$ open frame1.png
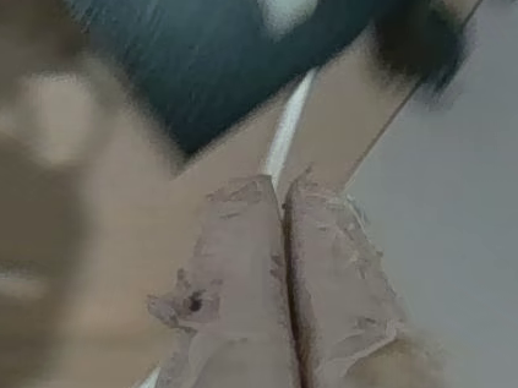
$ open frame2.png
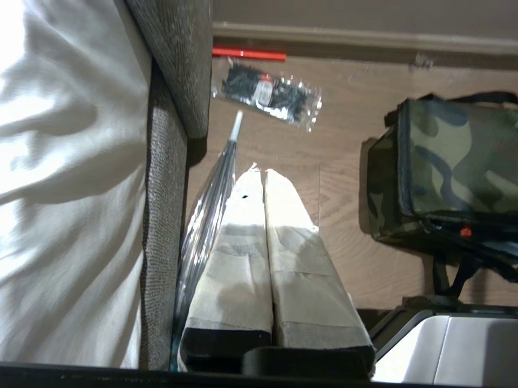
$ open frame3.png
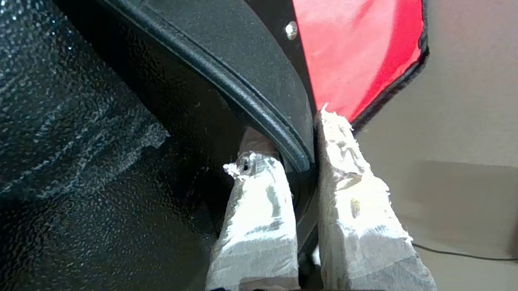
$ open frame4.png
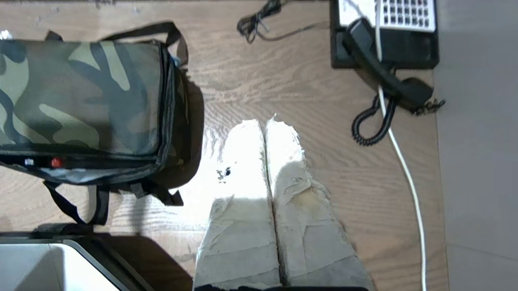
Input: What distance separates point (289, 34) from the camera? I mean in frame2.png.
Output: 72.4 cm
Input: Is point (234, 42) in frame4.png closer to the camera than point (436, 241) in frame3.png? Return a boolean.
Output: False
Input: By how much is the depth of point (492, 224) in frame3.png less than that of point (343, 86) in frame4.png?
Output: 25.2 cm
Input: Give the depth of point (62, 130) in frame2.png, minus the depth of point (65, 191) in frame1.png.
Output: -34.4 cm
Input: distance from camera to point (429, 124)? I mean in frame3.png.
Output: 40.9 cm
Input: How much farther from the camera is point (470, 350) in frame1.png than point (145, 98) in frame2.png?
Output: 18.8 cm
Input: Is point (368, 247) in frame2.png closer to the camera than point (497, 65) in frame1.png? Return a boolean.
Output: False
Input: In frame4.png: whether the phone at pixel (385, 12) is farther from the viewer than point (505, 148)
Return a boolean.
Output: True
